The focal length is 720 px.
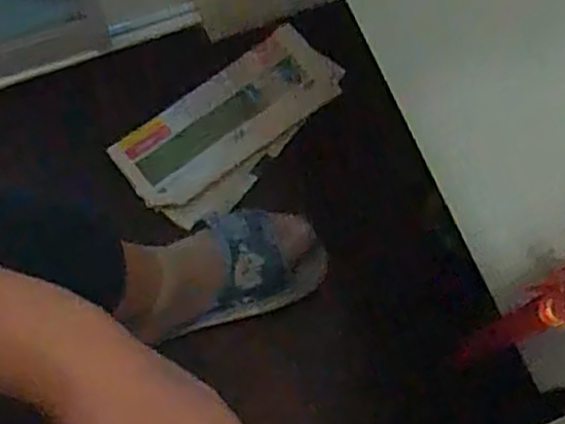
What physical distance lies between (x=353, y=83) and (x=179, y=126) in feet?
0.751

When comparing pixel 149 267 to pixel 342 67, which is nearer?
pixel 149 267

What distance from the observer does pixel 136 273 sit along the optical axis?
67.3 centimetres

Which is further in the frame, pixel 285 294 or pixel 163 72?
pixel 163 72

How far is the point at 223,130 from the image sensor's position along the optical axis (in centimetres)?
84.8

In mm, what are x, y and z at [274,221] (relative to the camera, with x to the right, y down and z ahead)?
(-9, 10, 755)

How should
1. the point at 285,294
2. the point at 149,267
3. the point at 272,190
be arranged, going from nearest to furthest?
1. the point at 149,267
2. the point at 285,294
3. the point at 272,190

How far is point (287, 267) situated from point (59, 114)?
37.1cm

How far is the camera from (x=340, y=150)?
87.7cm

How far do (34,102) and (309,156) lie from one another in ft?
1.141

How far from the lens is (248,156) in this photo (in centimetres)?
84.1

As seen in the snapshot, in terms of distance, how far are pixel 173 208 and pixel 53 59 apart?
0.237 meters

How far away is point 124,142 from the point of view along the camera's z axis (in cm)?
82.4

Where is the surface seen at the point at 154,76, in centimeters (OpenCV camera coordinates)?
(-16.6, -17.6, 92.9)

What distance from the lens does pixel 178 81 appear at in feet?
3.095

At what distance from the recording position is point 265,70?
0.885m

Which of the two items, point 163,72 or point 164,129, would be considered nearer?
point 164,129

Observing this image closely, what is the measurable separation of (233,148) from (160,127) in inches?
3.50

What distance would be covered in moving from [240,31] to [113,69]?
0.170m

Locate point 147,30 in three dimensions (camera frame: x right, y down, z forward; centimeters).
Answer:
(-16.8, -22.6, 88.8)

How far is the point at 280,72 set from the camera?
891 millimetres

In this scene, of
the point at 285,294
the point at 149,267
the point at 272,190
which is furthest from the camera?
the point at 272,190

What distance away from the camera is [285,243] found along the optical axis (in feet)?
2.481
